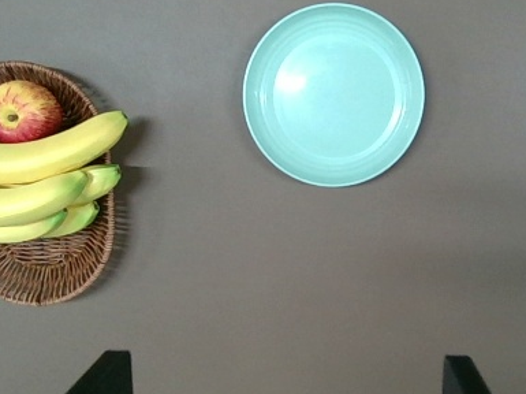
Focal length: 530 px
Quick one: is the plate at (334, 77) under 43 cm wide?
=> yes
